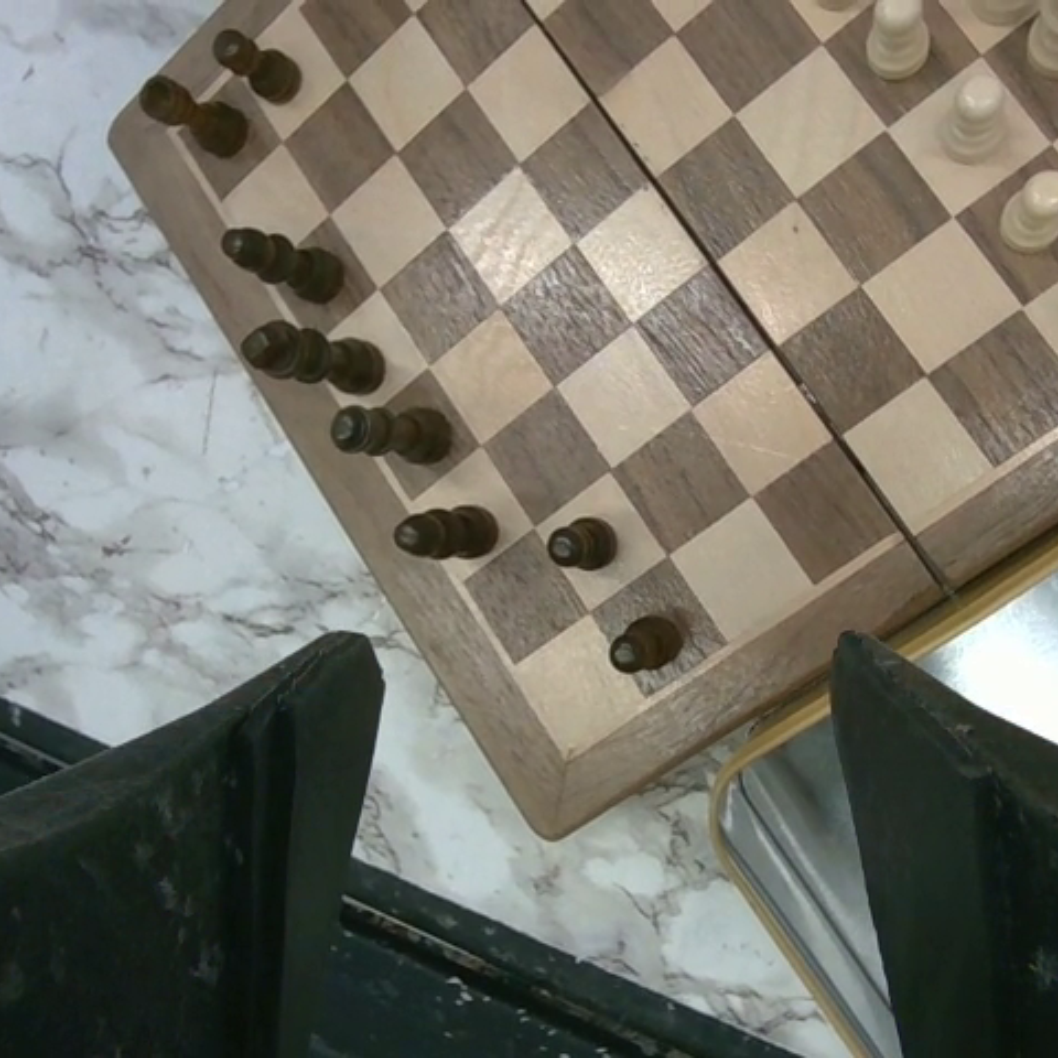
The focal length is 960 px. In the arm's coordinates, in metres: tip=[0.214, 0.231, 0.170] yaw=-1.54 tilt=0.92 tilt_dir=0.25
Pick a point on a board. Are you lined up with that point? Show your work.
Board: at (715, 320)
Going straight down, the gripper lands at: (745, 609)
Error right in the image ≈ -0.007 m
Error up in the image ≈ 0.082 m
Image right, in the arm's axes = (cos(yaw), sin(yaw)) = (cos(-1.54), sin(-1.54)) = (0.031, -1.000)
Image up, in the arm's axes = (-sin(yaw), cos(yaw)) = (1.000, 0.031)
Move = error right × image right + error up × image up = -0.007 × (0.031, -1.000) + 0.082 × (1.000, 0.031) = (0.082, 0.010) m
New position = tip + move = (0.214, 0.231) + (0.082, 0.010) = (0.296, 0.241) m
Length of the move = √(0.082² + 0.010²) = 0.083 m
Lined up (within 0.02 m)? 0.083 ≥ 0.02, so no
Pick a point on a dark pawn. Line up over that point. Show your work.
Dark pawn: at (261, 65)
Going straight down, the gripper lands at: (745, 609)
Error right in the image ≈ -0.146 m
Error up in the image ≈ 0.169 m
Image right, in the arm's axes = (cos(yaw), sin(yaw)) = (cos(-1.54), sin(-1.54)) = (0.031, -1.000)
Image up, in the arm's axes = (-sin(yaw), cos(yaw)) = (1.000, 0.031)
Move = error right × image right + error up × image up = -0.146 × (0.031, -1.000) + 0.169 × (1.000, 0.031) = (0.164, 0.151) m
New position = tip + move = (0.214, 0.231) + (0.164, 0.151) = (0.378, 0.382) m
Length of the move = √(0.164² + 0.151²) = 0.223 m
Lined up already (within 0.02 m)? 0.223 ≥ 0.02, so no
